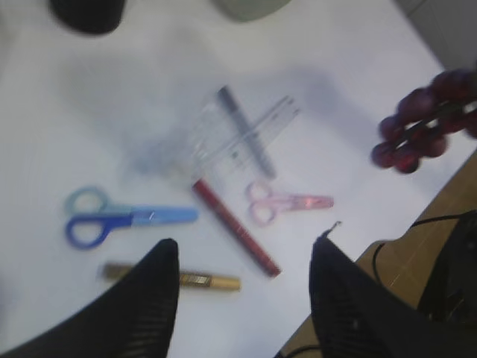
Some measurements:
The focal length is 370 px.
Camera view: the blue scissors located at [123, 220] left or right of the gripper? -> left
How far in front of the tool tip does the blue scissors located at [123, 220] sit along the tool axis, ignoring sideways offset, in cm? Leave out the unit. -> 20
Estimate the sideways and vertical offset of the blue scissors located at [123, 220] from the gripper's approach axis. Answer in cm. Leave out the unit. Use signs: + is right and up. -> -11, -10
